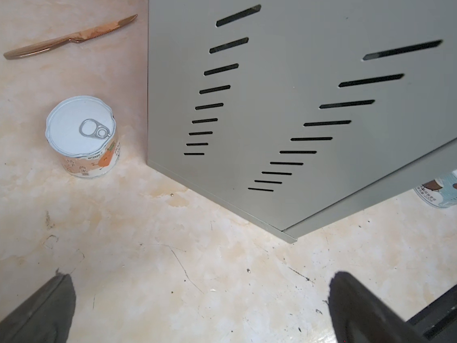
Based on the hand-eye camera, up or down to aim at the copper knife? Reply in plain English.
In the camera picture, the jaws need to travel toward the copper knife by going up.
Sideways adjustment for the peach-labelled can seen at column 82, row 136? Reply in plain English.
Taken left-right from the claw, the peach-labelled can seen at column 82, row 136 is located 4.9 inches left.
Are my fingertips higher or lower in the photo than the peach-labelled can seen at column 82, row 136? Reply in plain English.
In the photo, the fingertips appear lower than the peach-labelled can seen at column 82, row 136.
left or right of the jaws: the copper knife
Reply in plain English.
To grasp the copper knife, the jaws have to slide left.
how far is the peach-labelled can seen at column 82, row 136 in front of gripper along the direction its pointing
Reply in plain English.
Ignoring sideways offset, the peach-labelled can seen at column 82, row 136 is ahead of the fingertips along the approach axis by 8.2 inches.
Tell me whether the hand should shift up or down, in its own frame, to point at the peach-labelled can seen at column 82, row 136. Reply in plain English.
For pointing at the peach-labelled can seen at column 82, row 136, the required vertical shift in the tool frame is down.
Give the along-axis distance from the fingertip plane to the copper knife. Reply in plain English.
The copper knife lies ahead of the gripper tips, along the gripper axis, by 16.0 inches.
